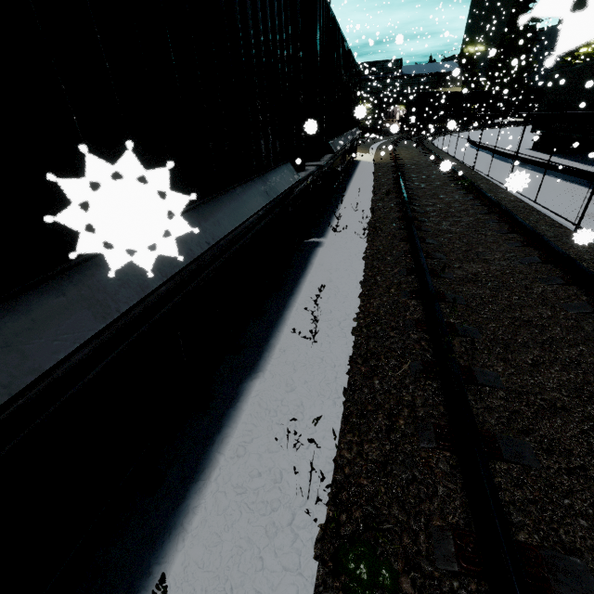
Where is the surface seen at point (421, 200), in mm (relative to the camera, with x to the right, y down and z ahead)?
(3576, -2752, 8508)

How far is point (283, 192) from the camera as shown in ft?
11.3

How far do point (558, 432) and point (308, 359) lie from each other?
212cm

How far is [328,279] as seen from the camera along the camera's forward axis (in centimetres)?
462

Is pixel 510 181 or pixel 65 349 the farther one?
pixel 510 181

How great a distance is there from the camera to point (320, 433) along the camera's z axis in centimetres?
246

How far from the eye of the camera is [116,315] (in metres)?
1.30

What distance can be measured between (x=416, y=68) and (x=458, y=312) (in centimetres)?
6830

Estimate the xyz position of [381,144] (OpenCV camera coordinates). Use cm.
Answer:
(753, -1354, 2634)

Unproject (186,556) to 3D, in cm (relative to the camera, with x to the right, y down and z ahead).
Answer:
(-65, 152, 174)

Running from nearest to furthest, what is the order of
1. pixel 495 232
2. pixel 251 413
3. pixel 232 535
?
pixel 232 535, pixel 251 413, pixel 495 232

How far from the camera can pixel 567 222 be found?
697 centimetres

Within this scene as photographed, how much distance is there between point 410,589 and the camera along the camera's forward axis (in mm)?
1592

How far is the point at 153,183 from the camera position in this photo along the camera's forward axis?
0.47 m

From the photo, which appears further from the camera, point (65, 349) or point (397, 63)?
point (397, 63)

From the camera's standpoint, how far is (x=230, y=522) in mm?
1880

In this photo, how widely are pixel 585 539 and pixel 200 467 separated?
242 cm

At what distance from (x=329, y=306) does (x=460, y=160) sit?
54.4 ft

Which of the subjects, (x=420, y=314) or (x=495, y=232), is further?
(x=495, y=232)

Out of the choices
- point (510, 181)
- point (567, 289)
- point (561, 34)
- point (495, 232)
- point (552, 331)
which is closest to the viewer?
point (561, 34)

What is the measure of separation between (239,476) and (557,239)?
6.77m

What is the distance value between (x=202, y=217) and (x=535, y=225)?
23.7 feet

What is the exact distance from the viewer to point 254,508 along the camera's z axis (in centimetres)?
197
